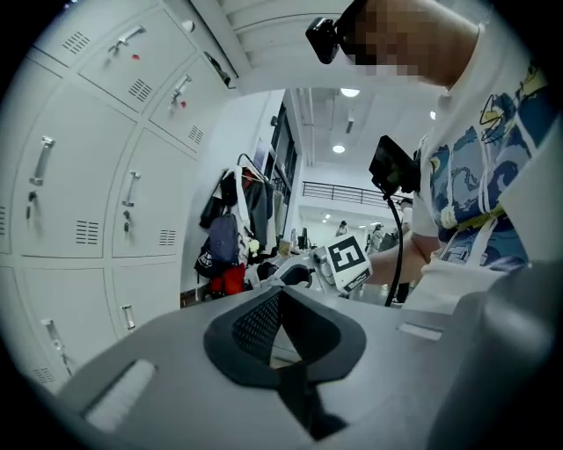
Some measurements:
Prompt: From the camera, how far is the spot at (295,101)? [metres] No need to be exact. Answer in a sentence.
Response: The spot at (295,101) appears at a camera distance of 3.11 m.

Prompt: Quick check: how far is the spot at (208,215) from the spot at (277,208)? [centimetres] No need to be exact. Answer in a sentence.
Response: The estimated distance from the spot at (277,208) to the spot at (208,215) is 83 cm.

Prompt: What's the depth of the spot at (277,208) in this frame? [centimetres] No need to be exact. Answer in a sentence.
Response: Looking through the camera, the spot at (277,208) is about 164 cm away.

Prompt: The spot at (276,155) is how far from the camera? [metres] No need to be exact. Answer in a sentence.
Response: The spot at (276,155) sits 3.00 m from the camera.

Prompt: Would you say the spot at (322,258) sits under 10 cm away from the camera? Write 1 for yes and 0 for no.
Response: 0

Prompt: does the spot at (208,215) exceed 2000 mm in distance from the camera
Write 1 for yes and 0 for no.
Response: 0

